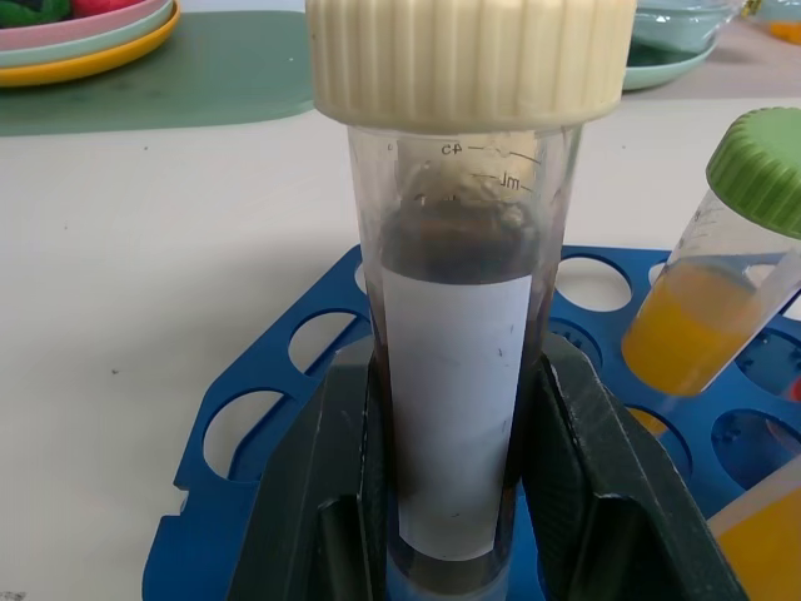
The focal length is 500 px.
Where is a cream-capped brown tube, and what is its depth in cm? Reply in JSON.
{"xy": [402, 65], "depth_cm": 5.1}
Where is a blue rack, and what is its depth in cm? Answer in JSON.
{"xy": [719, 441], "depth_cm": 14.0}
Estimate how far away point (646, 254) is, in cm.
18.9
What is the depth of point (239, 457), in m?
0.14
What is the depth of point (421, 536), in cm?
8.2
